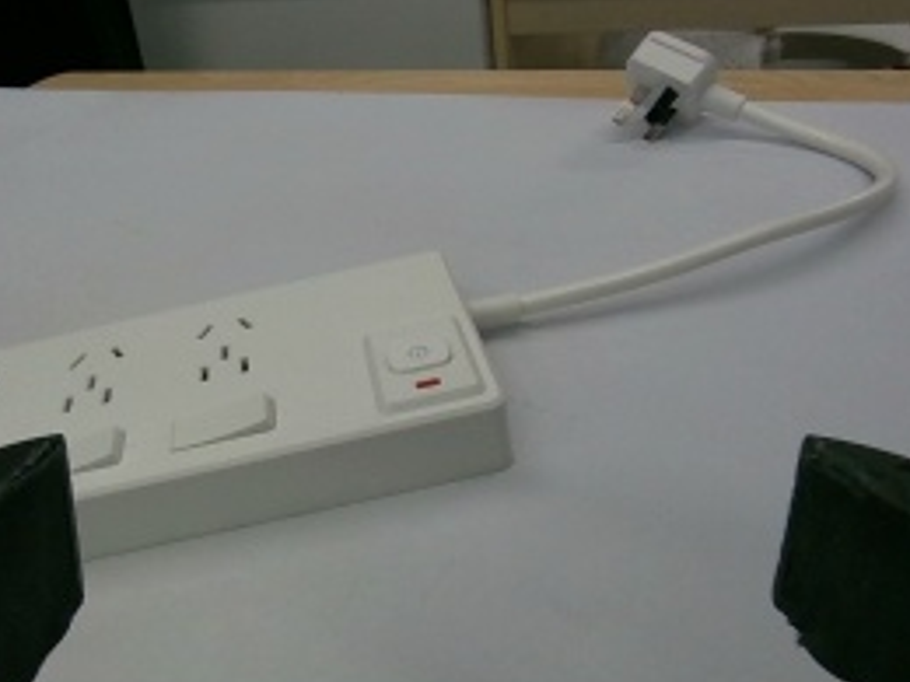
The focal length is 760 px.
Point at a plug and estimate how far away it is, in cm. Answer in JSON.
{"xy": [670, 71], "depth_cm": 32.6}
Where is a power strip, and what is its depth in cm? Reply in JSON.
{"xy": [292, 400], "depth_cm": 21.5}
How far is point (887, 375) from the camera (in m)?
0.212
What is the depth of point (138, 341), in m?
0.254
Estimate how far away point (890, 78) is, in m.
0.395
